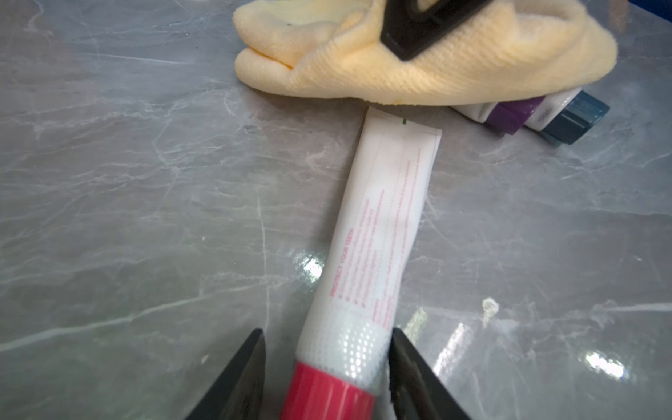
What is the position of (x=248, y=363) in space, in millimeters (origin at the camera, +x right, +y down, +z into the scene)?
(-27, 44, 76)

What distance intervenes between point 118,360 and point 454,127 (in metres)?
0.210

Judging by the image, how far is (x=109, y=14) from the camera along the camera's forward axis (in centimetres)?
16.8

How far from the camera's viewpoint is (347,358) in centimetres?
8.2

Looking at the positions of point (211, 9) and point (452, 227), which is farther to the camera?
point (211, 9)

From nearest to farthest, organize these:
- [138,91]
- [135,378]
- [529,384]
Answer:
[135,378]
[529,384]
[138,91]

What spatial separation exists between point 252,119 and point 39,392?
13.8 cm

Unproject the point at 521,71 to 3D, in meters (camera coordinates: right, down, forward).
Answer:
(0.072, -0.051, 0.096)

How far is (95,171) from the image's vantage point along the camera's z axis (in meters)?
0.117

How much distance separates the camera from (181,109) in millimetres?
142

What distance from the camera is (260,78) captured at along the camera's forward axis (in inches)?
5.47

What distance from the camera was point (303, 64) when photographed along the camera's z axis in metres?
0.116

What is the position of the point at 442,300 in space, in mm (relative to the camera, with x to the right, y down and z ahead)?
(50, 40, 118)

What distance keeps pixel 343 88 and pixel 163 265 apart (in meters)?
0.110

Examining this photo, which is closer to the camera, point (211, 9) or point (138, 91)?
point (138, 91)

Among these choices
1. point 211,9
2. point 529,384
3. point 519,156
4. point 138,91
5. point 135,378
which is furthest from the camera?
point 211,9

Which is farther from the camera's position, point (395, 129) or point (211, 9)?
point (211, 9)

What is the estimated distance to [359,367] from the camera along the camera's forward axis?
81mm

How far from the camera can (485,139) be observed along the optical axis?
0.558 ft

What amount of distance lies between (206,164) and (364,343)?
0.368ft

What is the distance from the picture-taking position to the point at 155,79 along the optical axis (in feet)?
0.489

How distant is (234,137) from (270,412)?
0.124m

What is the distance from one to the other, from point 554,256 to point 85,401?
0.709 ft
